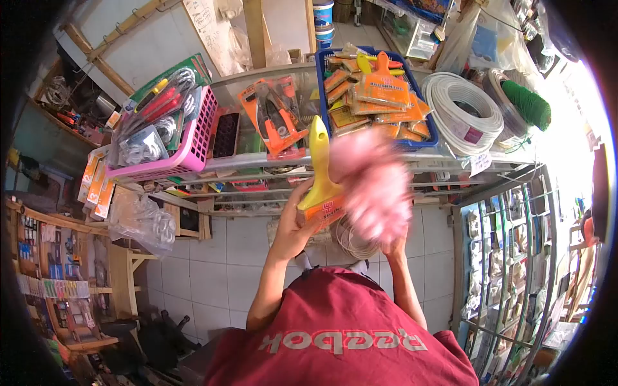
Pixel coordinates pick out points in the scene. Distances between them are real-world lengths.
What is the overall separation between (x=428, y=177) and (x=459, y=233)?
783 mm

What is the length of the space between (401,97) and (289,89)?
0.349 m

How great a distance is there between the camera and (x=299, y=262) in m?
1.395

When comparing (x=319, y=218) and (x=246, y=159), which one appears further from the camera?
(x=246, y=159)

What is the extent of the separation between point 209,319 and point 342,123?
6.094 ft

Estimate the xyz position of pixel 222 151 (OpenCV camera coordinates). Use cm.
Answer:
(-27.0, -13.6, 58.1)

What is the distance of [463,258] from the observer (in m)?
1.162

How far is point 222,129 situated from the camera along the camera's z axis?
1.927 ft

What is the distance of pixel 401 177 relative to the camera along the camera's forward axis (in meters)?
0.250

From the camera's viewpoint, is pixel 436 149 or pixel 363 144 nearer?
pixel 363 144

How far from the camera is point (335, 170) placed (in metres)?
0.217

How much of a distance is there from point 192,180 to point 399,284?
80.5 centimetres

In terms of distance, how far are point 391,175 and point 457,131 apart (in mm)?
312

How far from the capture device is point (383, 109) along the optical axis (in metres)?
0.343

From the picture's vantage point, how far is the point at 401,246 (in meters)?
0.398

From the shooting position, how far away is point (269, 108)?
464 millimetres

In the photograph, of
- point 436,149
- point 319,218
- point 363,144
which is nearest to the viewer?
point 363,144

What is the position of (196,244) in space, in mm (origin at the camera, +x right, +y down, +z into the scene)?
(-993, 460, 1539)

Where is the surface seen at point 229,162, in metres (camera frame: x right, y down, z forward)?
(-0.207, -0.083, 0.496)

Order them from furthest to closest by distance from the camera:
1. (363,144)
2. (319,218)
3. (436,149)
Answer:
(436,149) → (319,218) → (363,144)

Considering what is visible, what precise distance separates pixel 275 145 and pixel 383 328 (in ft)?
1.365

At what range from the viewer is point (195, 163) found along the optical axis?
0.450m
